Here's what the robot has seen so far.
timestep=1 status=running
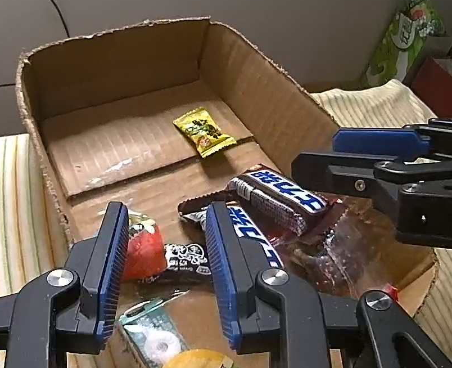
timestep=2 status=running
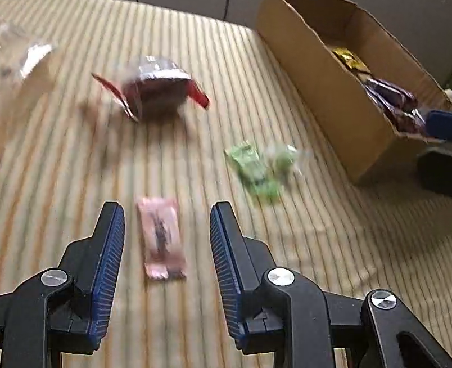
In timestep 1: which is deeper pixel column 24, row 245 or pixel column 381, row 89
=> Pixel column 381, row 89.
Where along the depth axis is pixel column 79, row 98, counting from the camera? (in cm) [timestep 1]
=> 24.1 cm.
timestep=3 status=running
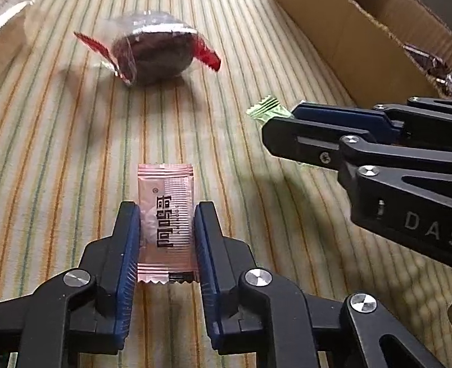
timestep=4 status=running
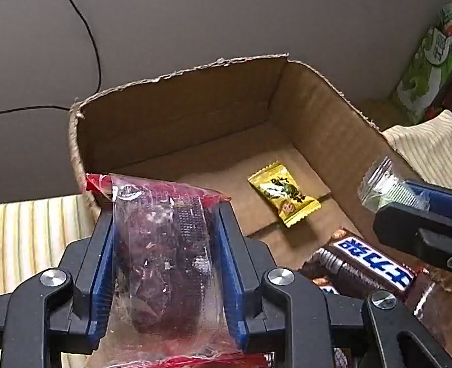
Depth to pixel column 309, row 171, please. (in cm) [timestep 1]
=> 15.8 cm.
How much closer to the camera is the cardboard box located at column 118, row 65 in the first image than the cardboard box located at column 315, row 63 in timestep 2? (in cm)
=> 5.8 cm.
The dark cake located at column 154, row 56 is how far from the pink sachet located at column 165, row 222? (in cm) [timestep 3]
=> 9.9 cm.
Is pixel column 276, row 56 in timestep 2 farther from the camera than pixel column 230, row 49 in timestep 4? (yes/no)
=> No.
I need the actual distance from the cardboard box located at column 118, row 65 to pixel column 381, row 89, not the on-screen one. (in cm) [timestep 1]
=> 31.1 cm.
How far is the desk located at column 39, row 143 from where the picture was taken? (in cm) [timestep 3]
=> 14.3 cm.
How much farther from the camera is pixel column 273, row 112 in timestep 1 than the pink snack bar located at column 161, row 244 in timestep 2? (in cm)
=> 7.4 cm.
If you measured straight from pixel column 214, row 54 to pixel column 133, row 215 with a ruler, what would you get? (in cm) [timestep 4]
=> 48.4 cm.
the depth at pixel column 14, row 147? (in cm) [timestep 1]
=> 21.5 cm.
